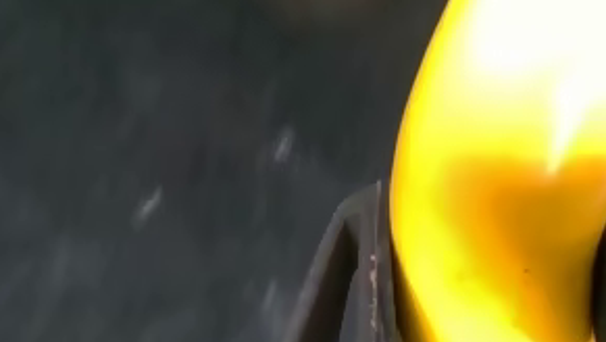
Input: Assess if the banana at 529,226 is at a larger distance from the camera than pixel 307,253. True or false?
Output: false
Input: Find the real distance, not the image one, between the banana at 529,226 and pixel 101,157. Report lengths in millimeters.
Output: The distance is about 124 mm.
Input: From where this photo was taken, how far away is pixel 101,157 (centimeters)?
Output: Around 18.2 cm.
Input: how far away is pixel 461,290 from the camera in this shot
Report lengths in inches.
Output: It's about 3.7 in away.
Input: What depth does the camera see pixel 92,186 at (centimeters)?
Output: Maybe 18.2 cm.
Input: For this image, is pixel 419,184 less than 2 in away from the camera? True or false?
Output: false
